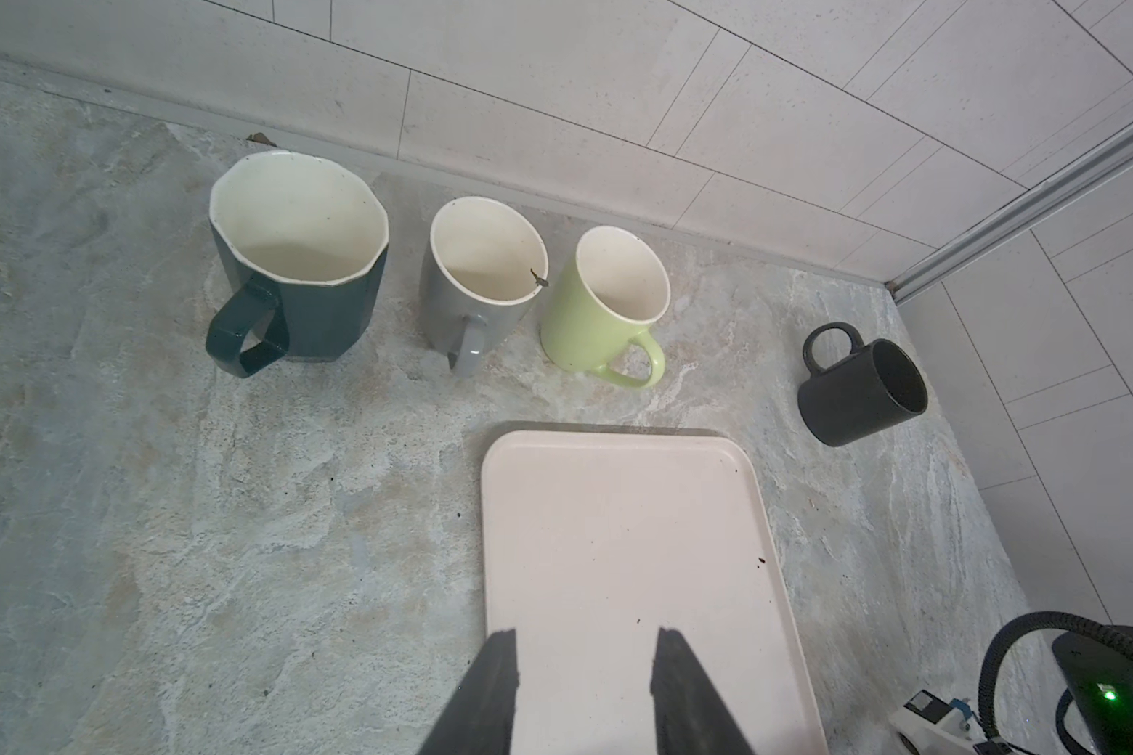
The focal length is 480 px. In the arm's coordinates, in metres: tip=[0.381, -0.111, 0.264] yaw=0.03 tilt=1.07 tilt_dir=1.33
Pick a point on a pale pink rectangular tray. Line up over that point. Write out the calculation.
Pale pink rectangular tray: pixel (625, 524)
Spot straight below the gripper: (391, 681)
Gap right in the image: about 0.161 m
Gap up in the image: about 0.102 m
Image right, in the arm's axes = (cos(yaw), sin(yaw)) = (cos(0.03), sin(0.03)) = (1.000, 0.030)
Image up, in the arm's axes = (-sin(yaw), cos(yaw)) = (-0.030, 1.000)
Move = gap right * image right + gap up * image up = 0.161 * (1.000, 0.030) + 0.102 * (-0.030, 1.000) = (0.158, 0.107) m
New position = tip + move = (0.381, -0.111) + (0.158, 0.107) = (0.539, -0.004) m
Length of the move = sqrt(0.158^2 + 0.107^2) = 0.191 m
Lined up before the move (within 0.02 m)? 0.191 >= 0.02, so no
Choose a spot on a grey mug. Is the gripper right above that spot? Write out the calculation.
Grey mug: pixel (485, 255)
Spot straight below the gripper: (391, 681)
Gap right in the image: about 0.008 m
Gap up in the image: about 0.257 m
Image right, in the arm's axes = (cos(yaw), sin(yaw)) = (cos(0.03), sin(0.03)) = (1.000, 0.030)
Image up, in the arm's axes = (-sin(yaw), cos(yaw)) = (-0.030, 1.000)
Move = gap right * image right + gap up * image up = 0.008 * (1.000, 0.030) + 0.257 * (-0.030, 1.000) = (0.000, 0.257) m
New position = tip + move = (0.381, -0.111) + (0.000, 0.257) = (0.381, 0.146) m
Length of the move = sqrt(0.000^2 + 0.257^2) = 0.257 m
Lined up (within 0.02 m)? 0.257 >= 0.02, so no
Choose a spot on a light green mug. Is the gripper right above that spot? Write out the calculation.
Light green mug: pixel (616, 264)
Spot straight below the gripper: (391, 681)
Gap right in the image: about 0.112 m
Gap up in the image: about 0.277 m
Image right, in the arm's axes = (cos(yaw), sin(yaw)) = (cos(0.03), sin(0.03)) = (1.000, 0.030)
Image up, in the arm's axes = (-sin(yaw), cos(yaw)) = (-0.030, 1.000)
Move = gap right * image right + gap up * image up = 0.112 * (1.000, 0.030) + 0.277 * (-0.030, 1.000) = (0.104, 0.280) m
New position = tip + move = (0.381, -0.111) + (0.104, 0.280) = (0.485, 0.169) m
Length of the move = sqrt(0.104^2 + 0.280^2) = 0.299 m
Lined up (within 0.02 m)? 0.299 >= 0.02, so no
